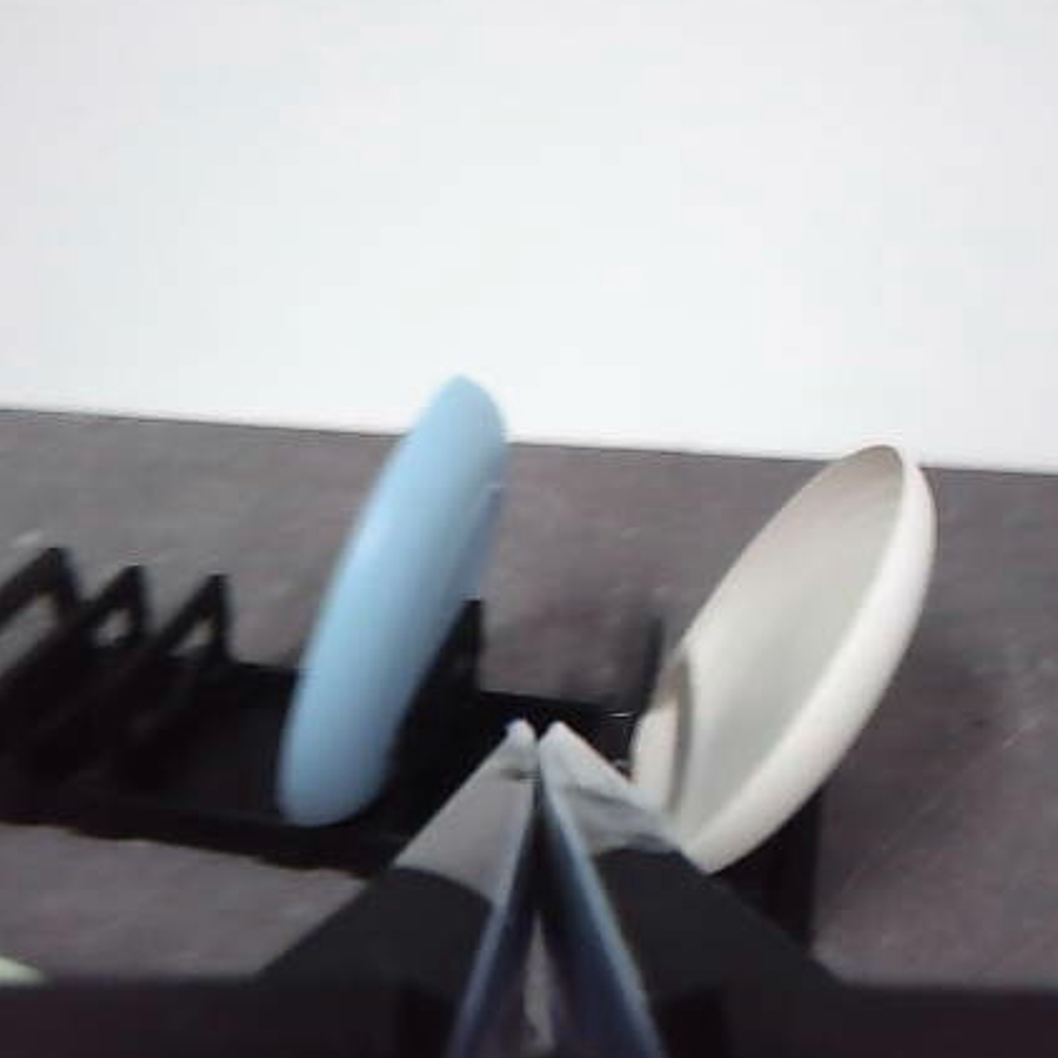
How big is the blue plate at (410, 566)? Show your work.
Actual span ≈ 18.2 cm
Edges: (302, 823), (486, 393)
Span in the image = √((486 - 302)² + (823 - 393)²) = 468 px
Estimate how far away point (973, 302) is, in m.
0.734
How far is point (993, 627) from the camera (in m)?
0.620
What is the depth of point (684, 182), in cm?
73.2
